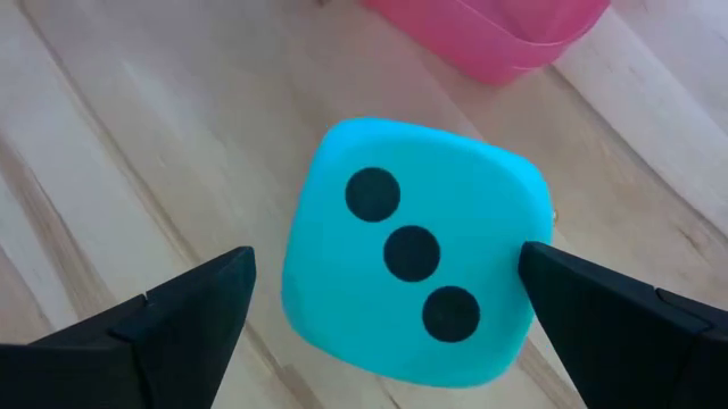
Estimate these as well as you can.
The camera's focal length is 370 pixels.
**Question:** Suppose a fan blew on the pink tray at (498, 38) from the side that faces away from the centre of the picture. Which way would it get pushed, left or right?
**Answer:** Left.

**Question:** To protect a centred gripper from the pink tray at (498, 38), on which side should a bumper pad go, right or left?
**Answer:** Right.

